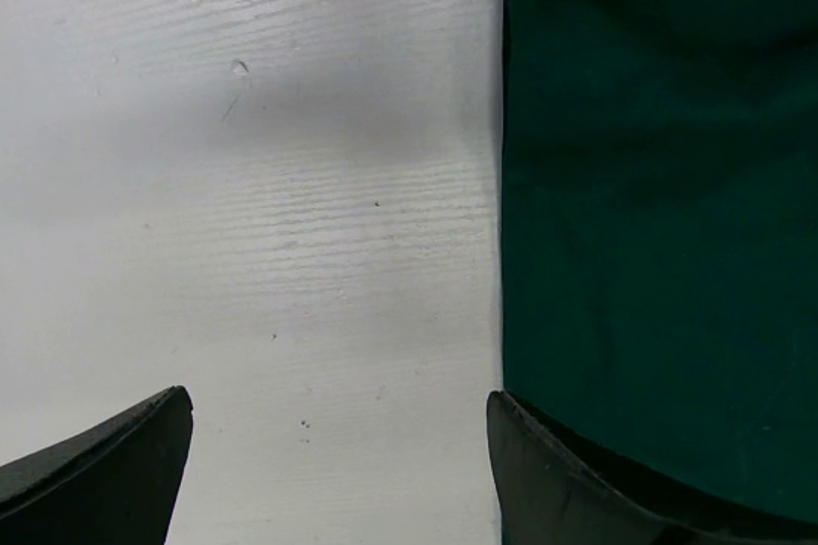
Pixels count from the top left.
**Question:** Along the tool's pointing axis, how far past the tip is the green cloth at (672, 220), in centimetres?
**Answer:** Roughly 10.2 centimetres.

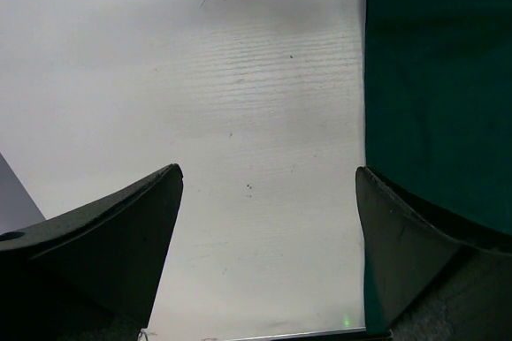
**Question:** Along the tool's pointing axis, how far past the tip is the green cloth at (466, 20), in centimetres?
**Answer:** Roughly 10.5 centimetres.

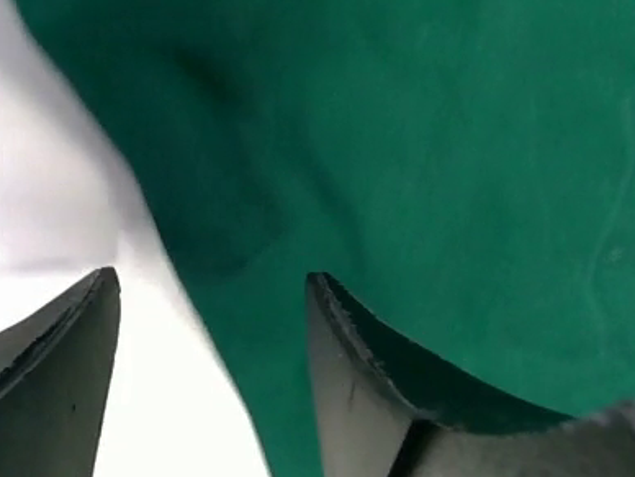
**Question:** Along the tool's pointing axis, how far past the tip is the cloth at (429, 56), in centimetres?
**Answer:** Roughly 4.1 centimetres.

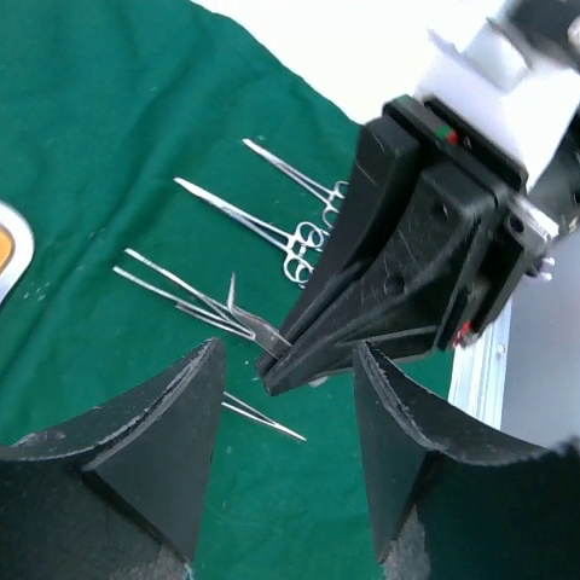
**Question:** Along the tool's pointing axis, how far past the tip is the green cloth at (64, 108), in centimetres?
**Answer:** Roughly 30.4 centimetres.

